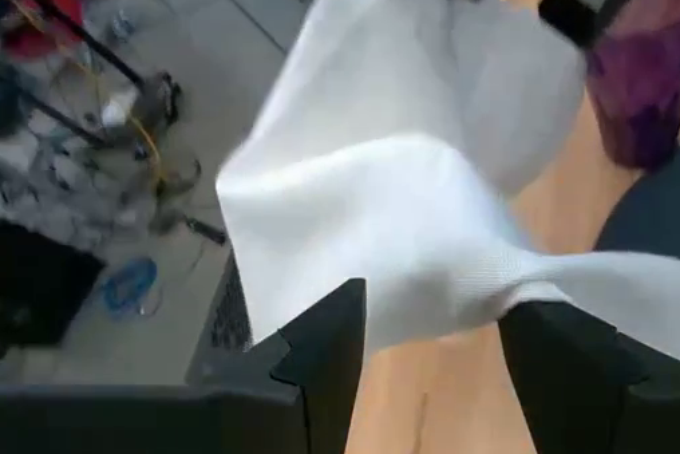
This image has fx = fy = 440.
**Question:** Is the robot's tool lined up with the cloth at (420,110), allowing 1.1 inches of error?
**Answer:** no

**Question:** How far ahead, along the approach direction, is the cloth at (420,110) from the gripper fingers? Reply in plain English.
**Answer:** The fingertips would draw even with the cloth at (420,110) after a forward move of 3 inches.

